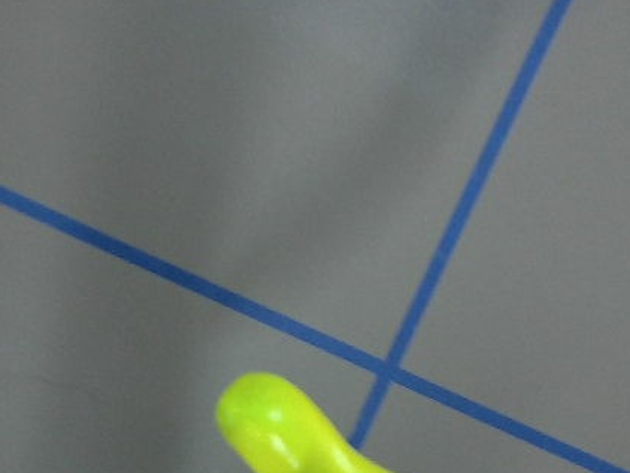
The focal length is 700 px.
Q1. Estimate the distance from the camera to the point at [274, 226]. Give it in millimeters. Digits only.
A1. 424

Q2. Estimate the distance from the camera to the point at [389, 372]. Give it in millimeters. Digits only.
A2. 440

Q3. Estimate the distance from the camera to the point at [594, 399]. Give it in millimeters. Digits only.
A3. 449

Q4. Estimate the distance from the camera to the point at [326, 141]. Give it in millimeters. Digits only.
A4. 418

